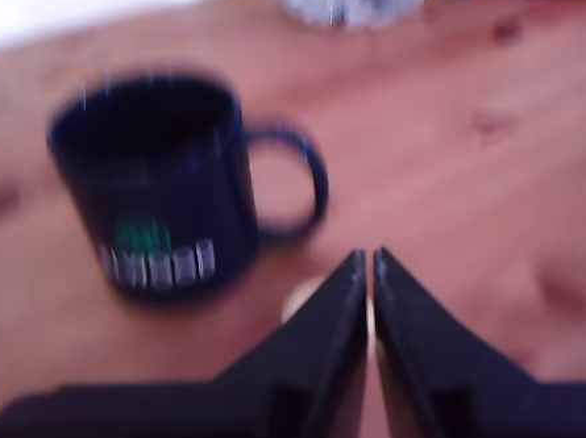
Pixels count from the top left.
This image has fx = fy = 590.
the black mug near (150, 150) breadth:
4 inches
